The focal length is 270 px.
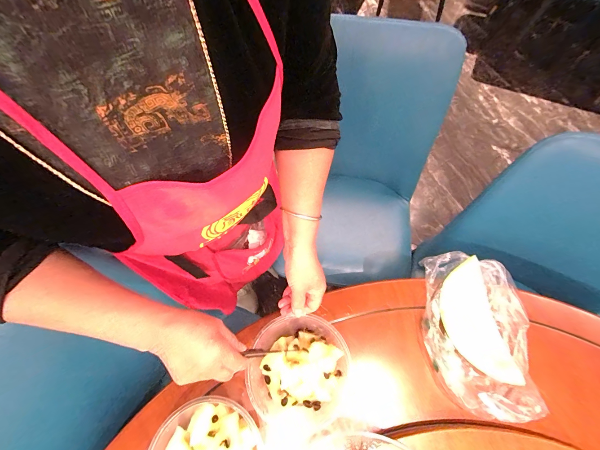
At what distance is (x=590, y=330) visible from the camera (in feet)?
1.67

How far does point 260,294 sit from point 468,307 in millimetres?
919

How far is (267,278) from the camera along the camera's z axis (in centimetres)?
129.0

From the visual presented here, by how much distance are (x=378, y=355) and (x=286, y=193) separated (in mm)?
351

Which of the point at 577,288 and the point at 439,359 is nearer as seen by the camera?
the point at 439,359

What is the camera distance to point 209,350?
35.4 cm

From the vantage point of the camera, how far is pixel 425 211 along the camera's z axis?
139.0cm

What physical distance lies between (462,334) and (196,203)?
497 millimetres

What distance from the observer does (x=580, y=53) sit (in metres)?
1.68

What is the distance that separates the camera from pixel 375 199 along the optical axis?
898mm

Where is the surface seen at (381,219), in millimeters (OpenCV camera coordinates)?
(267, -17, 891)

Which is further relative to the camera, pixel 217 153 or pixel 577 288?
pixel 577 288

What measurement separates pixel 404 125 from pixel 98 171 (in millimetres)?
758

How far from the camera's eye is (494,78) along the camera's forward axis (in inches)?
68.94

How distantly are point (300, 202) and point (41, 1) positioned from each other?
1.031 ft

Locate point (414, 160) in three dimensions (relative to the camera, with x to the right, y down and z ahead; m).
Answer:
(0.354, -0.200, 0.838)

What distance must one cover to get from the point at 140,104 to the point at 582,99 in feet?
7.83

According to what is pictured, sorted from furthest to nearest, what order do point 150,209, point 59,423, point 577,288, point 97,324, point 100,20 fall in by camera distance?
point 577,288 → point 59,423 → point 97,324 → point 150,209 → point 100,20

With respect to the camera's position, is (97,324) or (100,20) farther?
(97,324)

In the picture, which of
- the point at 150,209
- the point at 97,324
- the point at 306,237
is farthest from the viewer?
the point at 306,237

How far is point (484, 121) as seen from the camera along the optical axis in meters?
1.61

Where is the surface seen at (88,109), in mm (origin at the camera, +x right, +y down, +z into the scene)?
(-127, -69, 163)

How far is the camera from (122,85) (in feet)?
0.55
